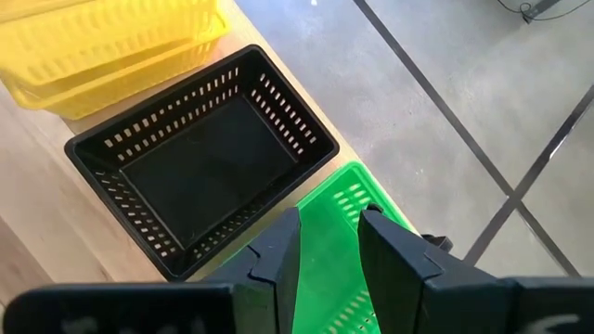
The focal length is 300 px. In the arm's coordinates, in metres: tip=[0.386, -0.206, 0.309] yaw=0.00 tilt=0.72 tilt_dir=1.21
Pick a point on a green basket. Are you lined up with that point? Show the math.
Green basket: pixel (348, 209)
Going straight down, the gripper lands at: (240, 249)
Gap right in the picture ≈ 0.078 m
Gap up in the picture ≈ 0.031 m
Picture right, in the arm's axes = (cos(yaw), sin(yaw)) = (cos(0.00), sin(0.00)) = (1.000, 0.000)
Picture up, in the arm's axes = (-sin(yaw), cos(yaw)) = (0.000, 1.000)
Move = gap right · picture right + gap up · picture up = 0.078 · (1.000, 0.000) + 0.031 · (0.000, 1.000) = (0.078, 0.031) m
New position = tip + move = (0.386, -0.206) + (0.078, 0.031) = (0.464, -0.175) m
Distance to move = √(0.078² + 0.031²) = 0.084 m
Lined up (within 0.02 m)? 0.084 ≥ 0.02, so no
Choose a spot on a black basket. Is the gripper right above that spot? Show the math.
Black basket: pixel (200, 161)
Going straight down, the gripper lands at: (240, 249)
Gap right in the picture ≈ -0.054 m
Gap up in the picture ≈ 0.067 m
Picture right, in the arm's axes = (cos(yaw), sin(yaw)) = (cos(0.00), sin(0.00)) = (1.000, 0.000)
Picture up, in the arm's axes = (-sin(yaw), cos(yaw)) = (0.000, 1.000)
Move = gap right · picture right + gap up · picture up = -0.054 · (1.000, 0.000) + 0.067 · (0.000, 1.000) = (-0.054, 0.067) m
New position = tip + move = (0.386, -0.206) + (-0.054, 0.067) = (0.332, -0.139) m
Distance to move = √((-0.054)² + 0.067²) = 0.086 m
Lined up (within 0.02 m)? 0.086 ≥ 0.02, so no
